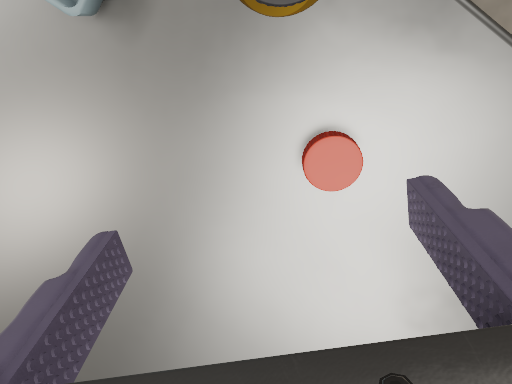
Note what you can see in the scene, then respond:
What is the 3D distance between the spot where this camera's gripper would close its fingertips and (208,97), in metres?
0.225

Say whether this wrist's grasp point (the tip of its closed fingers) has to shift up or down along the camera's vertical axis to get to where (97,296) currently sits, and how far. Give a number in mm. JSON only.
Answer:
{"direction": "down", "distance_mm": 21}

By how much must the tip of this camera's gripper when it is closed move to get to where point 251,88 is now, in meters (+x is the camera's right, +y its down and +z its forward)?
(-0.006, -0.105, 0.193)

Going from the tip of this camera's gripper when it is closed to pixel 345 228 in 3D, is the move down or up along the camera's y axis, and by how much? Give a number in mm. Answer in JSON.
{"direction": "down", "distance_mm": 23}

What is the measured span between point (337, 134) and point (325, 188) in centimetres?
5.1

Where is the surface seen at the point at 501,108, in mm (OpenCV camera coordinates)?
(216, -73, 346)

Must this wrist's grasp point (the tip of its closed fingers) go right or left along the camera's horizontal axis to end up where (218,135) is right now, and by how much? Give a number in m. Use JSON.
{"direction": "left", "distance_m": 0.037}

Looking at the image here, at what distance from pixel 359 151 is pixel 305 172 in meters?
0.051

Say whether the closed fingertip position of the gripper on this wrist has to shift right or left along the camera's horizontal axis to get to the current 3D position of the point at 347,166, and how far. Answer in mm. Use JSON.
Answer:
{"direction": "right", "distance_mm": 81}

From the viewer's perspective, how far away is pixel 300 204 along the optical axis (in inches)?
15.35

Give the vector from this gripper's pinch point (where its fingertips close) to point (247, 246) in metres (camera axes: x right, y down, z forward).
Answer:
(-0.011, 0.043, 0.259)

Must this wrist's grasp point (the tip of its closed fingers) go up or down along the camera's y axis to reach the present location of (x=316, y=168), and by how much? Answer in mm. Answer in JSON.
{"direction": "up", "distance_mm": 35}

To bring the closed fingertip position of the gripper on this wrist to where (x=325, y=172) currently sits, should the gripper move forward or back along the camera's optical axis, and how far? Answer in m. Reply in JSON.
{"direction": "forward", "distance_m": 0.206}

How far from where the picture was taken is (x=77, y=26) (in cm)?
32.9

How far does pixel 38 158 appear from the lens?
14.90 inches

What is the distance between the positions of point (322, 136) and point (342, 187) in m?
0.052

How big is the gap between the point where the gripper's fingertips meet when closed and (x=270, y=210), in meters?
0.242

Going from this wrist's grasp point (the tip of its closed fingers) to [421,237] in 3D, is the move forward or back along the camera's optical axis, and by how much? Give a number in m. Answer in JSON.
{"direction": "back", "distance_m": 0.019}

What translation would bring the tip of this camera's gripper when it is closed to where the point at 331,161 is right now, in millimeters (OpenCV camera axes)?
(66, -41, 202)

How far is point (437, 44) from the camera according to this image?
1.071ft
